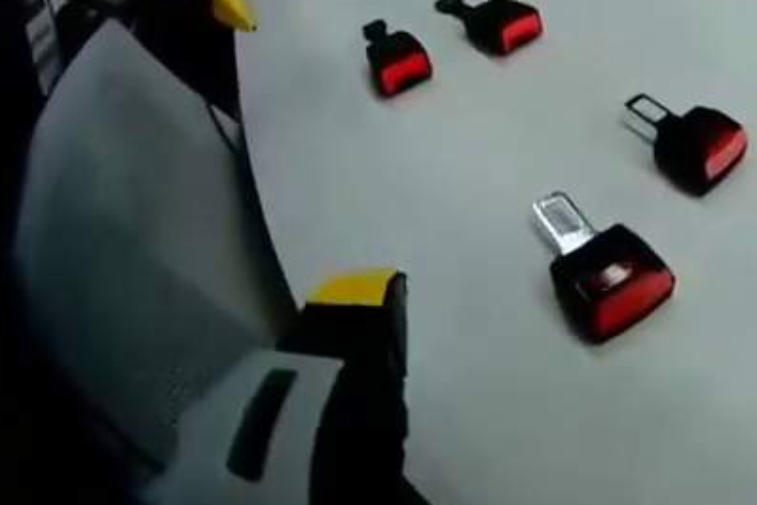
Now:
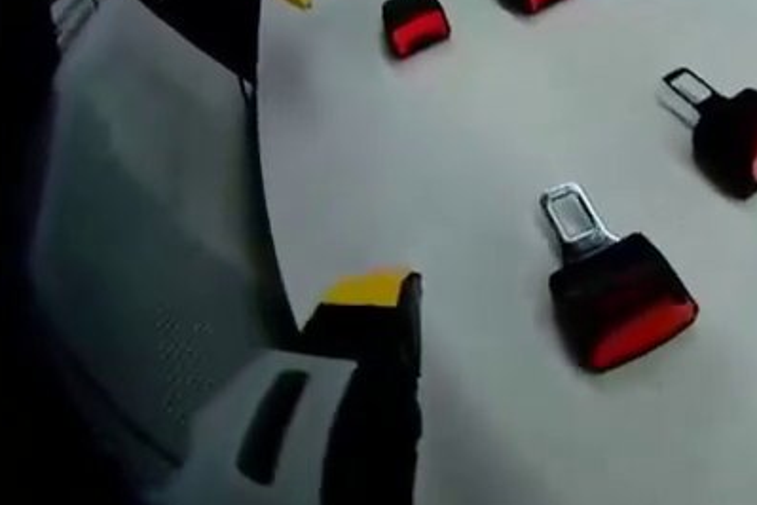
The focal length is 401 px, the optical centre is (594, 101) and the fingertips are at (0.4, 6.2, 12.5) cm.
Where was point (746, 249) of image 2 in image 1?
[707, 235]
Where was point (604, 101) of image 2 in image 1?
[575, 125]
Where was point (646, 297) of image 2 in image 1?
[632, 275]
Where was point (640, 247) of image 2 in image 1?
[623, 236]
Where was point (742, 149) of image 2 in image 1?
[696, 155]
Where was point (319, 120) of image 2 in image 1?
[314, 150]
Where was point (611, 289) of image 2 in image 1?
[603, 271]
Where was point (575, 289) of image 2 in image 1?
[572, 274]
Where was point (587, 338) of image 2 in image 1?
[586, 314]
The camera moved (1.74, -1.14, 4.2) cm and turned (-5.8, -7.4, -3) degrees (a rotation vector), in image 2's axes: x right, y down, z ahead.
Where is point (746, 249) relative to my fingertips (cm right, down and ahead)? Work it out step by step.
Match in image 1: (707, 235)
Lens distortion: too large to triangulate
Depth ≈ 17.6 cm
Right of the camera ≈ 7.4 cm
Down from the camera ≈ 7.2 cm
From the fingertips = (right, down, depth) - fingertips = (7.4, 7.2, 17.6) - (0.4, 6.2, 12.5) = (7.0, 1.0, 5.1) cm
Between the fingers? no
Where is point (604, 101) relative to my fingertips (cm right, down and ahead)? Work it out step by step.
Match in image 1: (575, 125)
Lens distortion: small
Corrected for the turn = (575, 125) rotated by (5.8, 7.4, 3) degrees = (627, 85)
Parallax in x = 627 - 604 = 23 px
Pixels from centre = 627 - 594 = 33 px
Depth = (focal length × move right - pixels from centre × move ahead) / parallax = (401 × 1.74 - 33 × 4.2) / 23 = (697.74 - 138.6) / 23 = 559.14 / 23 = 24.3 cm
Right of the camera = (x - centre x) × depth / focal length = (604 - 594) × 24.3 / 401 = 0.6 cm
Down from the camera = (y - centre y) × depth / focal length = (101 - 101) × 24.3 / 401 = 0.0 cm
From the fingertips = (right, down, depth) - fingertips = (0.6, 0.0, 24.3) - (0.4, 6.2, 12.5) = (0.2, -6.2, 11.8) cm
Between the fingers? no
